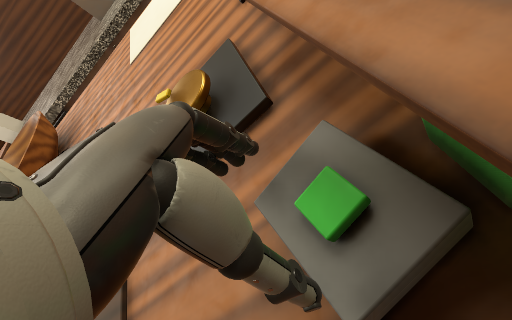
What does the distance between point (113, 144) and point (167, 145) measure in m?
0.017

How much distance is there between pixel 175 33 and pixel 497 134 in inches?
23.85

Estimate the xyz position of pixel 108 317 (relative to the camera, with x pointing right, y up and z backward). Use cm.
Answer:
(-17.1, -18.2, -30.2)

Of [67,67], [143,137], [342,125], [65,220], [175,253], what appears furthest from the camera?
[67,67]

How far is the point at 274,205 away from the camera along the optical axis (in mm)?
182

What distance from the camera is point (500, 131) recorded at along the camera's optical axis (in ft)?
0.255

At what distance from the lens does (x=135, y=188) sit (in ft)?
0.211

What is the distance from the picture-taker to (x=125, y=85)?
650mm

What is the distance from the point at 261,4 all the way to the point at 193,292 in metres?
0.260

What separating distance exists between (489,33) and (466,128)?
0.127 ft

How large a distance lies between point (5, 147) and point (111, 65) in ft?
5.409

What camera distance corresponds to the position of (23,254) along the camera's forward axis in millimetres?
36

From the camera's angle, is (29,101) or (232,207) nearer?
(232,207)

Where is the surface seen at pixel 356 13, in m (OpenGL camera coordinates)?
(0.053, 0.077, -0.137)

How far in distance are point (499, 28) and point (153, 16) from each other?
2.663 ft

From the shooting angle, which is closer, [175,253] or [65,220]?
[65,220]

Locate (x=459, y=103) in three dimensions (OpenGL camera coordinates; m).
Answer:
(0.069, 0.019, -0.088)

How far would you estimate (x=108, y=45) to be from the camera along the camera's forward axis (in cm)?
125.6

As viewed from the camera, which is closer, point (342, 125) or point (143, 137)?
point (143, 137)

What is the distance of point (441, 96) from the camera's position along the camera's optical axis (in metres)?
0.092

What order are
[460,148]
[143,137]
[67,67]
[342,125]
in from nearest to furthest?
[143,137] → [460,148] → [342,125] → [67,67]

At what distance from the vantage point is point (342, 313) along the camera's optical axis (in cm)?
13.1

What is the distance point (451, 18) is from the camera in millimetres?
103
